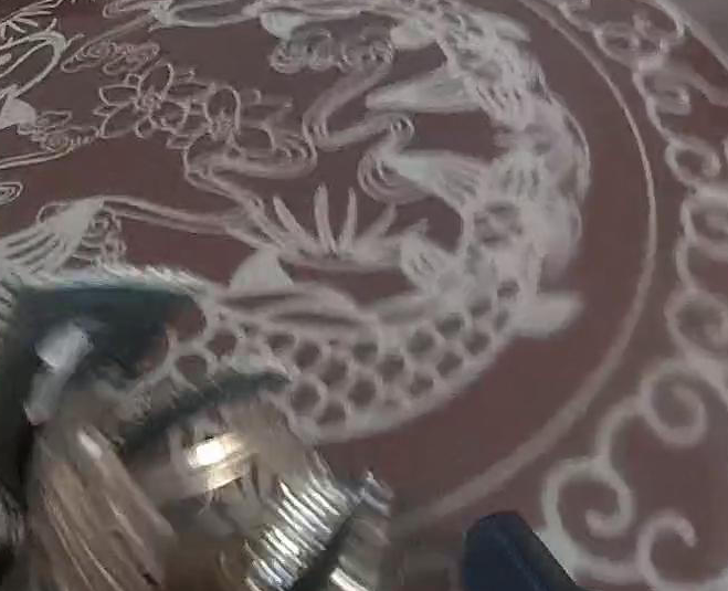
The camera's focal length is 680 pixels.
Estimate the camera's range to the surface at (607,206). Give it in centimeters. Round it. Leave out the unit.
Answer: 18
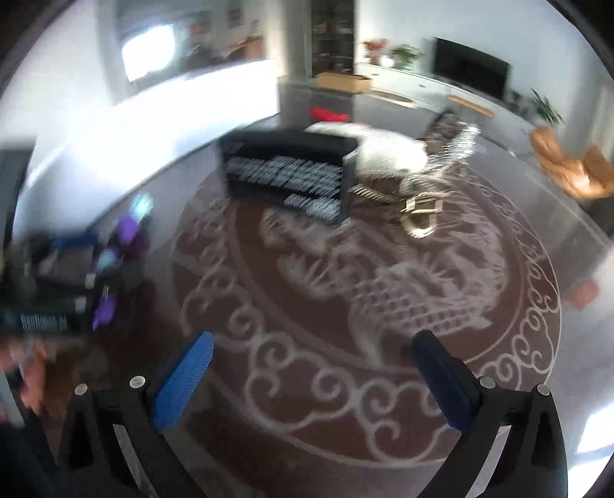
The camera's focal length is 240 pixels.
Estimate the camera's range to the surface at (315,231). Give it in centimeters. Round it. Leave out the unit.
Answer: 17
